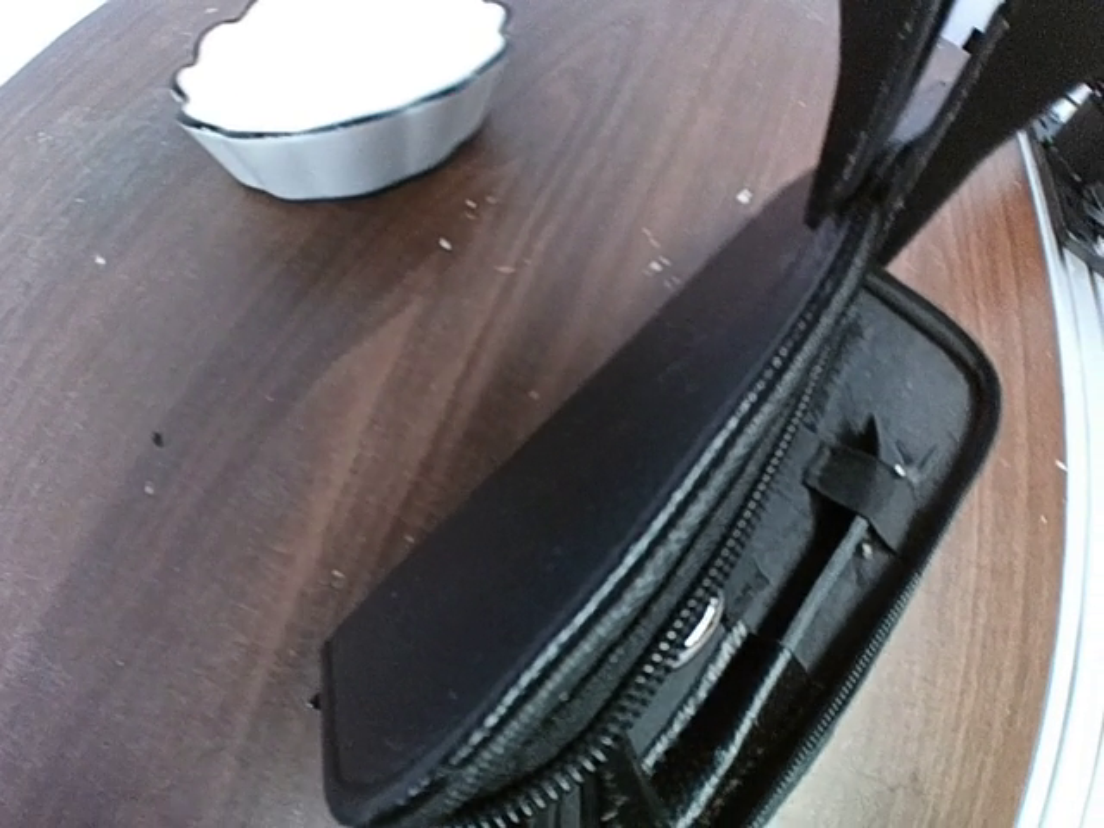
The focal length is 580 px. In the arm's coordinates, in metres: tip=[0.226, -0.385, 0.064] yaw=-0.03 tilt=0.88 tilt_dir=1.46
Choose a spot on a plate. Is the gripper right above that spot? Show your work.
Plate: pixel (345, 104)
Going straight down, the gripper lands at: (572, 732)
Error right in the picture ≈ -0.073 m
Error up in the picture ≈ 0.171 m
Picture right, in the arm's axes = (cos(yaw), sin(yaw)) = (cos(-0.03), sin(-0.03)) = (1.000, -0.030)
Picture up, in the arm's axes = (-sin(yaw), cos(yaw)) = (0.030, 1.000)
Move = error right × picture right + error up × picture up = -0.073 × (1.000, -0.030) + 0.171 × (0.030, 1.000) = (-0.068, 0.173) m
Target = tip + move = (0.226, -0.385) + (-0.068, 0.173) = (0.158, -0.212) m
Distance to move = √((-0.068)² + 0.173²) = 0.186 m
Lined up (within 0.02 m)? 0.186 ≥ 0.02, so no
